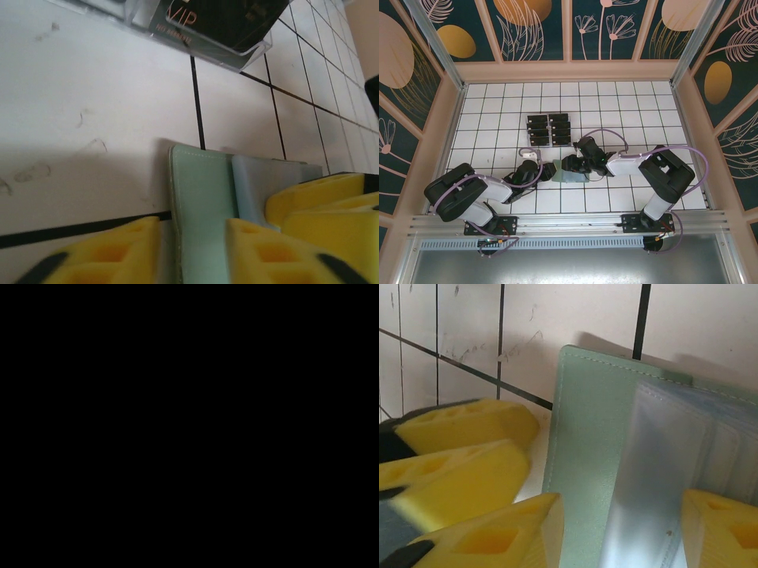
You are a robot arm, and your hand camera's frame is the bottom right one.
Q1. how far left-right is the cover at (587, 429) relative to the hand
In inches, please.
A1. To line the gripper up with the cover at (587, 429), it needs to move 0.5 in to the left.

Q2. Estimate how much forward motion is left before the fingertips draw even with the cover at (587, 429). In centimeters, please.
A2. The approach depth from the fingertips to the cover at (587, 429) is about 3.9 cm.

